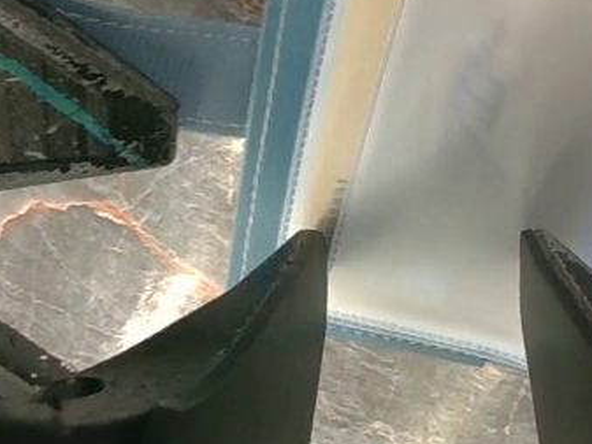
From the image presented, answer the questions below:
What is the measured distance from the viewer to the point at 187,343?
0.09 m

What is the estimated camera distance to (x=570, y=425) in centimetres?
8.9

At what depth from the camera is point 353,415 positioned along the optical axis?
19.0 cm

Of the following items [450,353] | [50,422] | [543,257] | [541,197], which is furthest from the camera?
[450,353]

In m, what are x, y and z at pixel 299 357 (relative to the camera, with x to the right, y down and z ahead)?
(0.001, 0.019, 0.113)

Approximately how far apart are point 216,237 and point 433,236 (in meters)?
0.06

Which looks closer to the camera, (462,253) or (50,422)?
(50,422)

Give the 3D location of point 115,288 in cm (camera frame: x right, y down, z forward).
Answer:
(-4.4, 1.6, 20.2)

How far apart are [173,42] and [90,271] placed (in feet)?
0.28

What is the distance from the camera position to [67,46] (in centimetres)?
11.6

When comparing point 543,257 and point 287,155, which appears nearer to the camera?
point 543,257

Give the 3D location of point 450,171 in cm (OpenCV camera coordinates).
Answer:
(3.0, -1.0, 14.3)

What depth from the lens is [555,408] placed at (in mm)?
101

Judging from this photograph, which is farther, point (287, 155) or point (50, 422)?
point (287, 155)

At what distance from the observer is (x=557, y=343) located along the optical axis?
0.322 ft

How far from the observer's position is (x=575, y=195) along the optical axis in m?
0.14

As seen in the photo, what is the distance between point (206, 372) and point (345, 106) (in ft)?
0.23

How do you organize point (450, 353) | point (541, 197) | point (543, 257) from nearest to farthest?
1. point (543, 257)
2. point (541, 197)
3. point (450, 353)

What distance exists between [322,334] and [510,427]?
6.7 centimetres

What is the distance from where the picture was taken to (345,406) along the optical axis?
0.19 meters

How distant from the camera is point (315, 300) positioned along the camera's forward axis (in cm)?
12.8

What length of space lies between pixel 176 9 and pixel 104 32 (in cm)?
4.5

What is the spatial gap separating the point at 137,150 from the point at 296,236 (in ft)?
0.10
